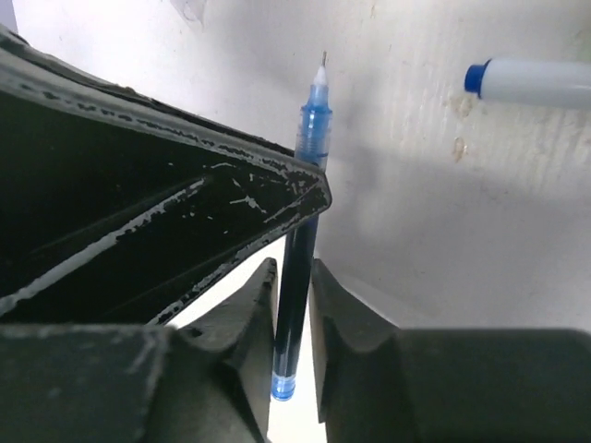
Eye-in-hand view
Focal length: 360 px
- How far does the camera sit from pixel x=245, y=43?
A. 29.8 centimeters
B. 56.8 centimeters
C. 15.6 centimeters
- C. 15.6 centimeters
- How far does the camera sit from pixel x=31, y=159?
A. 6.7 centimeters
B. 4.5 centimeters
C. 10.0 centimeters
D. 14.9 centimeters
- A. 6.7 centimeters
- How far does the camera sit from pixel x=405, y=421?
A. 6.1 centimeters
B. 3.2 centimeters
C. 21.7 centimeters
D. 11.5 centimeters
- B. 3.2 centimeters
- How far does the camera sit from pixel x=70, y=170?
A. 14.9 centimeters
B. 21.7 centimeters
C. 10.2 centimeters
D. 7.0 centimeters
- D. 7.0 centimeters
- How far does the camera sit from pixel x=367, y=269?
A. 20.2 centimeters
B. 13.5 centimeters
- B. 13.5 centimeters
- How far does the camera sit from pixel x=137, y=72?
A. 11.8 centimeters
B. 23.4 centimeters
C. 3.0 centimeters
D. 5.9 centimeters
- B. 23.4 centimeters
